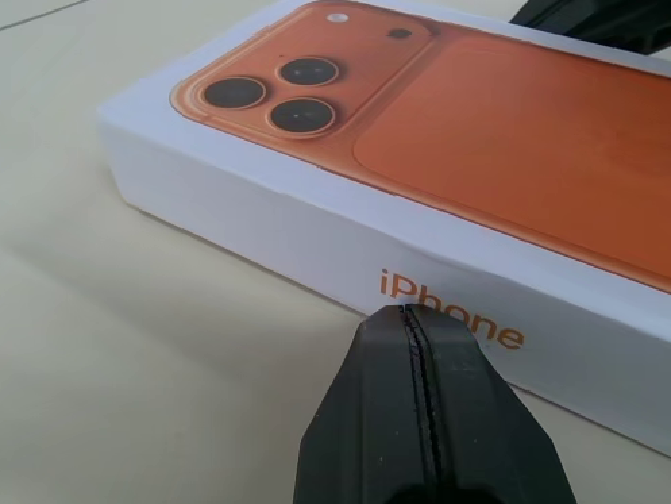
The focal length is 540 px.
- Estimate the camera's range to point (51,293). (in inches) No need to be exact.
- ~5 inches
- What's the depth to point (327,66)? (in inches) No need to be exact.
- ~5 inches
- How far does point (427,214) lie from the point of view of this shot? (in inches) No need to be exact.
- ~4 inches
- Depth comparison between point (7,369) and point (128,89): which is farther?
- point (128,89)
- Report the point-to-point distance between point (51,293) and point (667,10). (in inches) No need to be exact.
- ~6 inches
